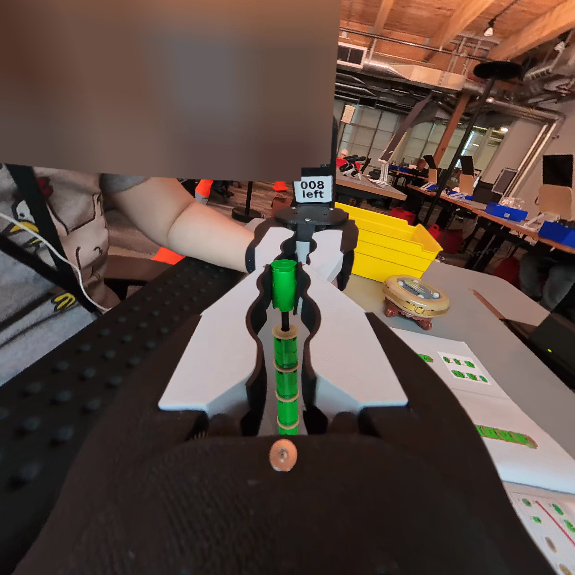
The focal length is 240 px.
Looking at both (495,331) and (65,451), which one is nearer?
(65,451)

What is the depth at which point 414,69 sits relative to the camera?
16.289 feet

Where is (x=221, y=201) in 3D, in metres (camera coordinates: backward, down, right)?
(-3.424, -1.218, -0.937)

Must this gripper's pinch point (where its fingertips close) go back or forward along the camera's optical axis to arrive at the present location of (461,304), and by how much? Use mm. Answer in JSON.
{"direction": "forward", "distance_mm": 348}

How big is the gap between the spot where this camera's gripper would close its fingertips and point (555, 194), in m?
2.689

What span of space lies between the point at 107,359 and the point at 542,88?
290.50 inches

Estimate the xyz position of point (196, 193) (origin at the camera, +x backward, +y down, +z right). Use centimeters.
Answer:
(-120.8, -47.3, -45.7)

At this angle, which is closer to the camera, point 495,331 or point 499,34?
point 495,331

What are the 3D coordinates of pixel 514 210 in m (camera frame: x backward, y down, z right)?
(-2.286, -0.728, 2.153)

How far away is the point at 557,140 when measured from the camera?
16.218 feet

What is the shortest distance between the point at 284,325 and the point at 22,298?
0.756ft

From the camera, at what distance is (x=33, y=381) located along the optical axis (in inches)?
7.12

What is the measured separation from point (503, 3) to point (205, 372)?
259.80 inches

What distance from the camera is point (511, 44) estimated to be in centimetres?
427.7

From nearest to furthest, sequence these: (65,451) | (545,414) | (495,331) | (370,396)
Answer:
1. (370,396)
2. (65,451)
3. (545,414)
4. (495,331)

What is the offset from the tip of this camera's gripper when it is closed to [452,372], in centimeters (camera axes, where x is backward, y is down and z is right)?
(-16.2, 12.4, 21.8)

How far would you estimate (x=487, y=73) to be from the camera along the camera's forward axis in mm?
2387

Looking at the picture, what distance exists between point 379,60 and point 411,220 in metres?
3.590

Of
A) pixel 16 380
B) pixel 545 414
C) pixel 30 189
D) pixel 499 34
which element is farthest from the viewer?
pixel 499 34

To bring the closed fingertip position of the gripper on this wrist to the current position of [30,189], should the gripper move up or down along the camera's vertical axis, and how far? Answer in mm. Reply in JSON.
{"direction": "up", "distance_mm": 68}

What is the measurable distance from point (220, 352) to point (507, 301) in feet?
2.379

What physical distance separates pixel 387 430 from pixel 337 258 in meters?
0.129

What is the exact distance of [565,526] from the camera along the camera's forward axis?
0.604 feet

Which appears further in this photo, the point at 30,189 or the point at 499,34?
the point at 499,34

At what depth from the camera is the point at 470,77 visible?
4.958 metres

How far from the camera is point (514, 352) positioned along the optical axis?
389mm

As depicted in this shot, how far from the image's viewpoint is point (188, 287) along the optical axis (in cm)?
32.6
